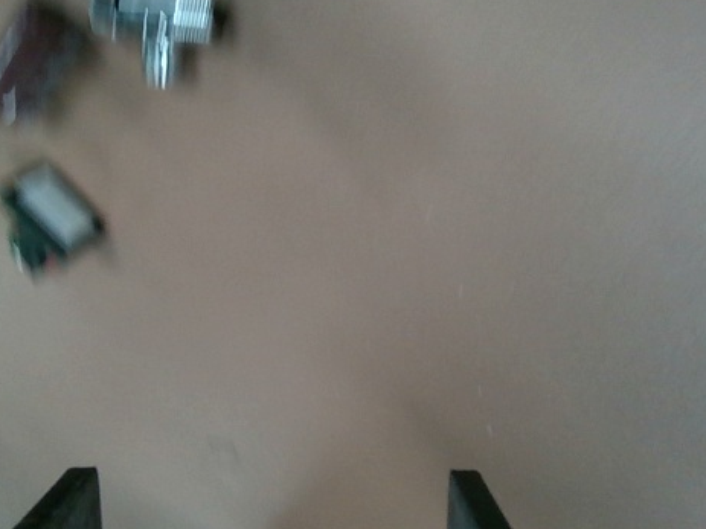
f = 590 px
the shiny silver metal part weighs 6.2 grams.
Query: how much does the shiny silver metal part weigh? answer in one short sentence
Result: it weighs 6.2 grams.
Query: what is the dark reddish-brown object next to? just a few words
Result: next to the shiny metal part
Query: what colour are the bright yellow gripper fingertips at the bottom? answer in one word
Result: black
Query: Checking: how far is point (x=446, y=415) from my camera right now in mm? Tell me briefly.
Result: 323 millimetres from the camera.
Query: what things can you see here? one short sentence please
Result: there's a shiny metal part, a dark reddish-brown object, a small green and grey piece, and two black gripper tips on a plain surface.
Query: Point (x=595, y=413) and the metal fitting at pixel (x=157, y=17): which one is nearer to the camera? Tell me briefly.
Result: That's the metal fitting at pixel (x=157, y=17).
